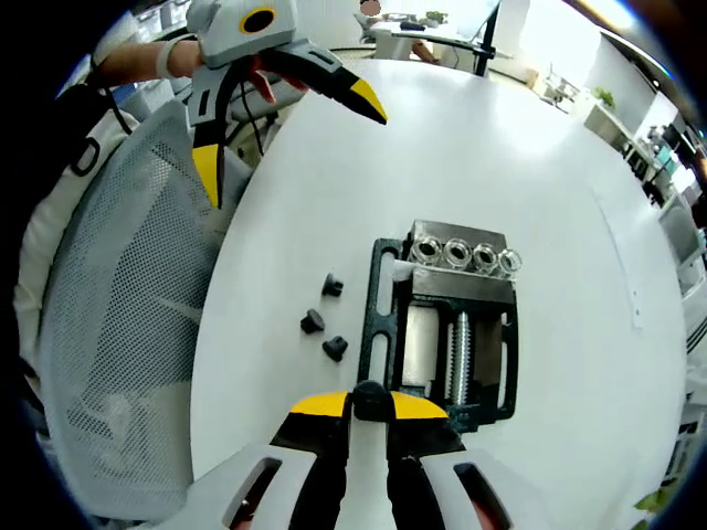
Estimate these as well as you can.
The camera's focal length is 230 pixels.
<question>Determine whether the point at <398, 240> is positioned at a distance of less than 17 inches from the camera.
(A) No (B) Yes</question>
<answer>(B) Yes</answer>
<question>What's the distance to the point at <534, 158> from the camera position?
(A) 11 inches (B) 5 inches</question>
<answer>(A) 11 inches</answer>
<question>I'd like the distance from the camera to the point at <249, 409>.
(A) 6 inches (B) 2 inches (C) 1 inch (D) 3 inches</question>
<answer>(A) 6 inches</answer>
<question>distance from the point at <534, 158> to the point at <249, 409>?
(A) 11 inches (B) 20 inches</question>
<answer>(B) 20 inches</answer>
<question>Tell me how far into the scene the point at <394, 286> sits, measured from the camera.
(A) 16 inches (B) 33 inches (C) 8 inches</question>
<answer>(C) 8 inches</answer>
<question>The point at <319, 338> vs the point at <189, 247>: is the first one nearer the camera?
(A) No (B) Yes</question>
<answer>(B) Yes</answer>
